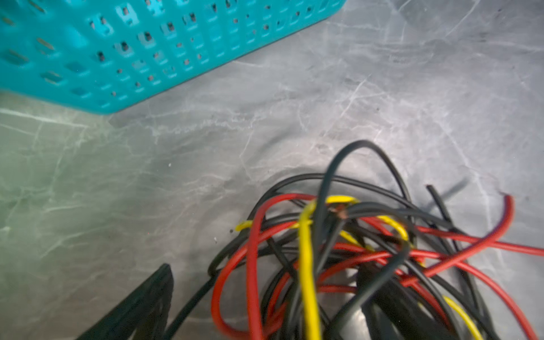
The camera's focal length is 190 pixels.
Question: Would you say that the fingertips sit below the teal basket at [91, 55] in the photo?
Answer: yes

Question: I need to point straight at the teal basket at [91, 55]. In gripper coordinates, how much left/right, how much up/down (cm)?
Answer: left by 7.4 / up by 9.1

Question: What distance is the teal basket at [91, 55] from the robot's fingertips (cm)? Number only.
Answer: 12.1

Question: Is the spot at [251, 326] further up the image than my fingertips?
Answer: no

